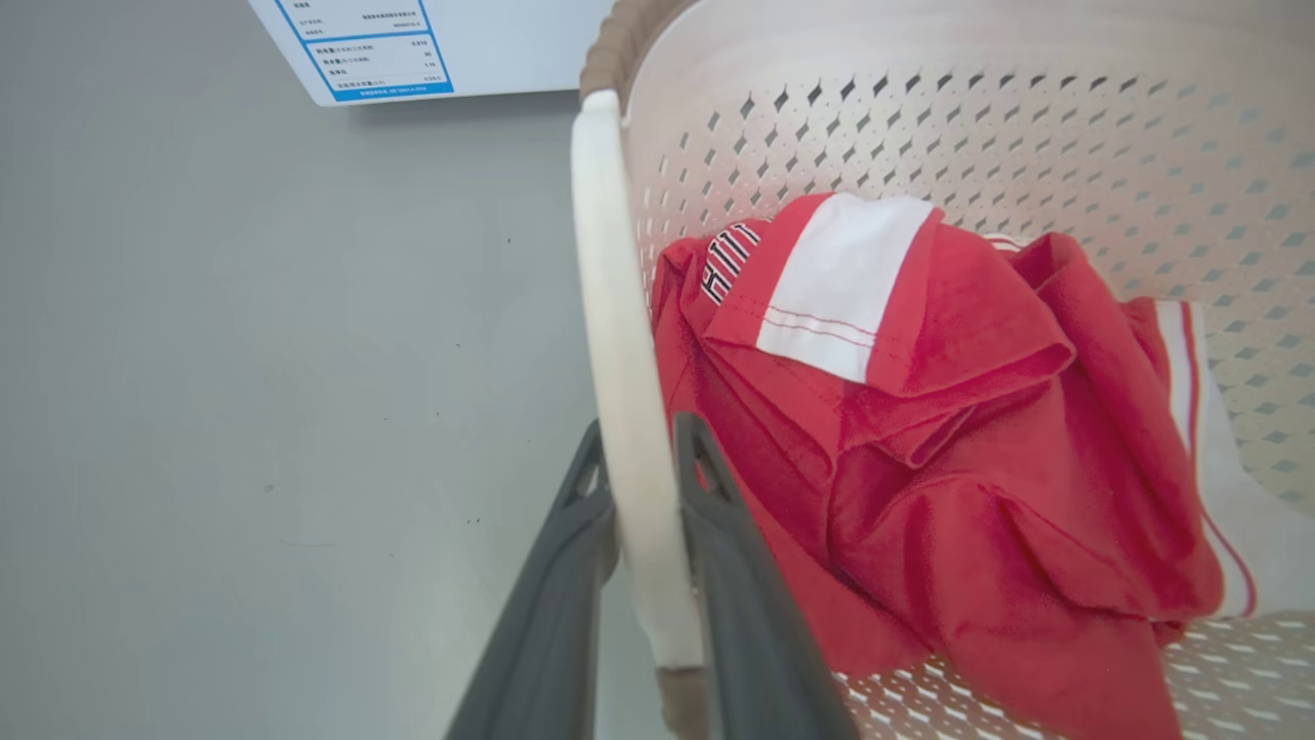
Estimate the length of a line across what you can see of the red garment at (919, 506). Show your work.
Actual size ≈ 14.5 cm
Edge pixels: (873, 672), (992, 249)
Size in pixels = √((992 - 873)² + (672 - 249)²) = 439 px
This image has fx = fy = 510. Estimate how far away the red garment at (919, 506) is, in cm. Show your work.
Depth = focal length · actual size / size in pixels = 510 · 14.5 / 439 = 16.8 cm
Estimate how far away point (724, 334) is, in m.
0.189
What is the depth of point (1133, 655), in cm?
13.7
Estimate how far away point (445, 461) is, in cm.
23.8
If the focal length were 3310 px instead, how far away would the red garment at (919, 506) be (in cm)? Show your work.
Depth = focal length · actual size / size in pixels = 3310 · 14.5 / 439 = 109.3 cm
